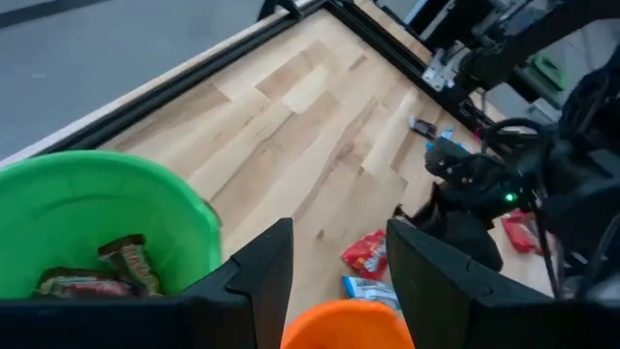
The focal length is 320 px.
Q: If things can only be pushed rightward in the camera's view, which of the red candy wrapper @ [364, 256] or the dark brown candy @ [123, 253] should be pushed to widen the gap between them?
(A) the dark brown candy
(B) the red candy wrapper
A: B
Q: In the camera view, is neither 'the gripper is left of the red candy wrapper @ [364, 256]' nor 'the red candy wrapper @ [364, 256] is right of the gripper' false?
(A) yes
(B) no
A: A
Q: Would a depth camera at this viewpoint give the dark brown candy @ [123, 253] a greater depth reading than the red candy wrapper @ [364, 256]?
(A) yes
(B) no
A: B
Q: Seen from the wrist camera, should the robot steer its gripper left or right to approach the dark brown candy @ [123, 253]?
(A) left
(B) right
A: A
